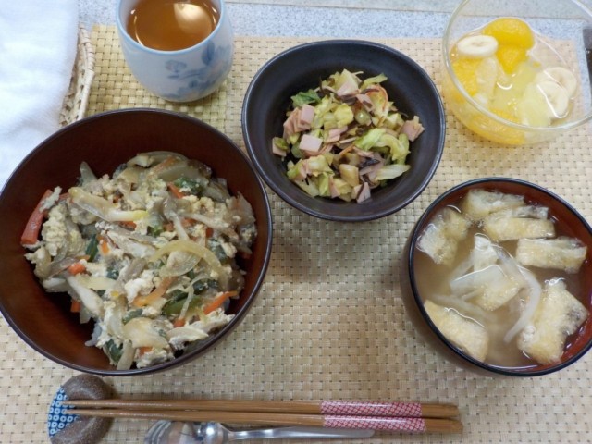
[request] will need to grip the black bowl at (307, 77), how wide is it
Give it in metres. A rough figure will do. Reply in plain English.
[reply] The black bowl at (307, 77): about 0.12 m.
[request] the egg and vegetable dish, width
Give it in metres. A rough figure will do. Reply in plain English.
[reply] Around 0.12 m, I'd say.
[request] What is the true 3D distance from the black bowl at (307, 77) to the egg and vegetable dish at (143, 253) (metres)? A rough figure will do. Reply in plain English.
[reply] Roughly 0.14 m in a straight line.
